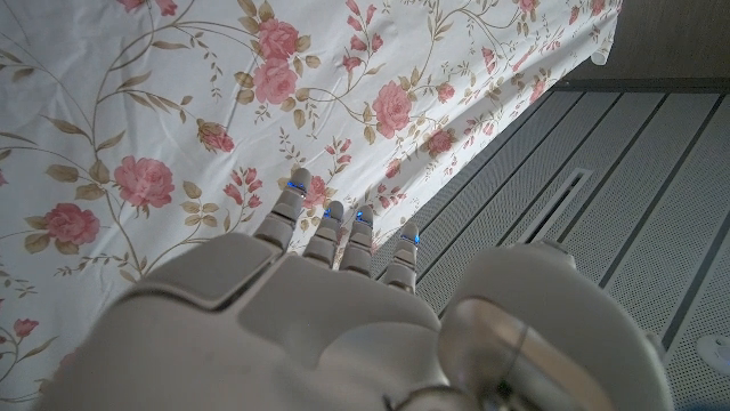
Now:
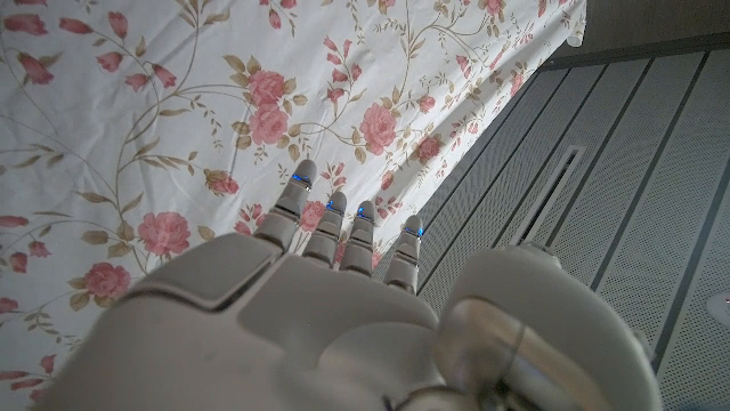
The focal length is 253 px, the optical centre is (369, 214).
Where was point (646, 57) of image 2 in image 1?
[661, 91]
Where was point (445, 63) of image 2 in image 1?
[470, 53]
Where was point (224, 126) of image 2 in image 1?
[225, 73]
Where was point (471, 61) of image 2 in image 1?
[497, 56]
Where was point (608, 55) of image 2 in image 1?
[624, 84]
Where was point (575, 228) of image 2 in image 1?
[572, 251]
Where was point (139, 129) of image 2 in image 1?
[128, 57]
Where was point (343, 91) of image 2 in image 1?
[360, 62]
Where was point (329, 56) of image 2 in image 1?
[350, 19]
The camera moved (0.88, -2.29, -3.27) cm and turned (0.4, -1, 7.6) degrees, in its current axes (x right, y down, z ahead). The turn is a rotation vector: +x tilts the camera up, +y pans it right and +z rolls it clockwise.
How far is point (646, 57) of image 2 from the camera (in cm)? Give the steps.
In image 1: (661, 91)
Lens distortion: small, but non-square pixels can throw off triangulation
Estimated depth ≈ 149.7 cm
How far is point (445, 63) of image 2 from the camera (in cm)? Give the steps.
In image 1: (470, 53)
Lens distortion: small, but non-square pixels can throw off triangulation
Estimated depth ≈ 54.4 cm
